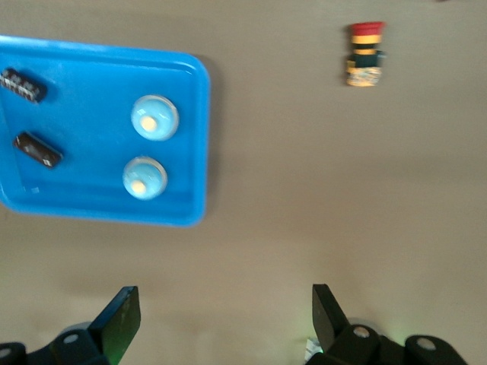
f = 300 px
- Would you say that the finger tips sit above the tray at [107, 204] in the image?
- No.
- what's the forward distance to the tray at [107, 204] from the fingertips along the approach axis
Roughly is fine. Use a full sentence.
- The fingertips would draw even with the tray after a forward move of 13 inches.
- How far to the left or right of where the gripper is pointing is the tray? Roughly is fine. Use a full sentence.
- Measured left/right from the fingertips, the tray sits 9 inches left.
